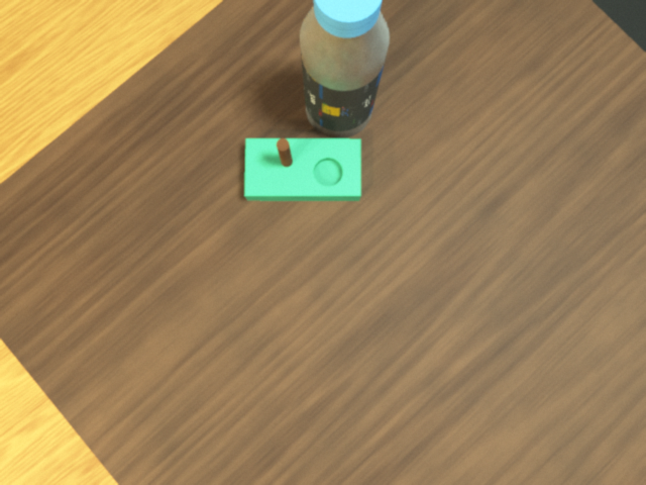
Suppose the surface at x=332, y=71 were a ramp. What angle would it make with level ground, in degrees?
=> 70 degrees.
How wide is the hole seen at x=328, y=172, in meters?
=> 0.02m.
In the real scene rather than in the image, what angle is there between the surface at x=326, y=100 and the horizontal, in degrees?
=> 90 degrees.
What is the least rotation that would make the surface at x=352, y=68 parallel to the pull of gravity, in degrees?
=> 20 degrees.
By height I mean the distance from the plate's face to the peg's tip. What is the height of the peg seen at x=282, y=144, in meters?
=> 0.03m.
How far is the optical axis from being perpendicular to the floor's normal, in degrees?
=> 83 degrees.
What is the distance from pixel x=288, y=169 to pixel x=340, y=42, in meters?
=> 0.11m.
